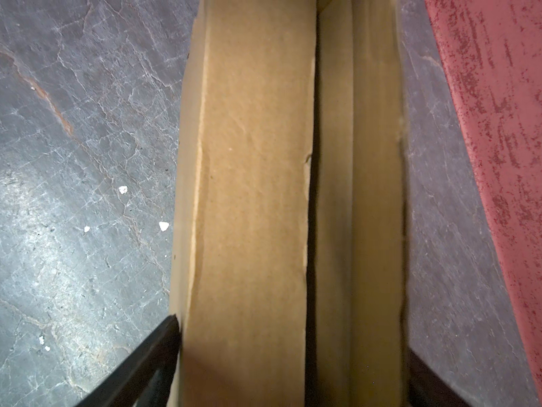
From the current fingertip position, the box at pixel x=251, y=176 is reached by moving one centimetre left, six centimetres up and two centimetres forward.
